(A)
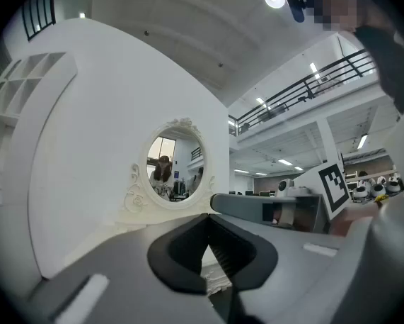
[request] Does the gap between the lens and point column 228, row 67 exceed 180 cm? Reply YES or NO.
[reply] YES
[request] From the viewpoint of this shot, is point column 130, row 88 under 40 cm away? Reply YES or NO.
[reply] NO
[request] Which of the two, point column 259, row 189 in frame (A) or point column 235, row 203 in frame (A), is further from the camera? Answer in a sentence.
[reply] Point column 259, row 189 in frame (A) is farther.
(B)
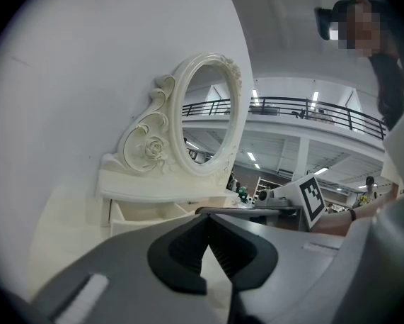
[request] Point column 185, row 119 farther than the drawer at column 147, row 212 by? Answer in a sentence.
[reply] It's 424 cm deeper.
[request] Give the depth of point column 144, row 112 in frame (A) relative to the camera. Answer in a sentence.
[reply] The depth is 76 cm.
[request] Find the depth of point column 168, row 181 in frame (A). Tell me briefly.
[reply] About 77 cm.
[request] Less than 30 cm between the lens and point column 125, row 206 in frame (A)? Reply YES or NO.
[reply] NO
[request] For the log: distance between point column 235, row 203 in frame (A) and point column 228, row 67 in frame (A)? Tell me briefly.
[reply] Around 538 cm, point to point.
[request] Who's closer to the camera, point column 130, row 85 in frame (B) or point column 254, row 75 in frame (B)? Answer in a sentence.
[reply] Point column 130, row 85 in frame (B) is closest.
